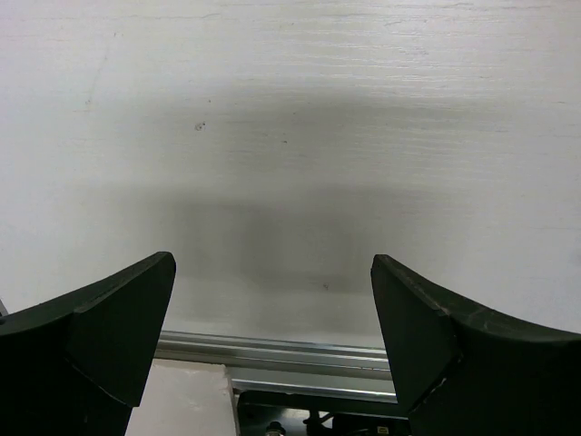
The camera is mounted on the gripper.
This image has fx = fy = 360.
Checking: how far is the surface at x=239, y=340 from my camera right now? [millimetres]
229
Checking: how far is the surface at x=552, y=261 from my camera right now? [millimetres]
170
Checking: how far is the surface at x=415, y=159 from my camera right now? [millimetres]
154
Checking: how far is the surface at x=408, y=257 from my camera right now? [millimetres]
179
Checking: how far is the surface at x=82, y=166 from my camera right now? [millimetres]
175
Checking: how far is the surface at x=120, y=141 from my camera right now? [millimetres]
166
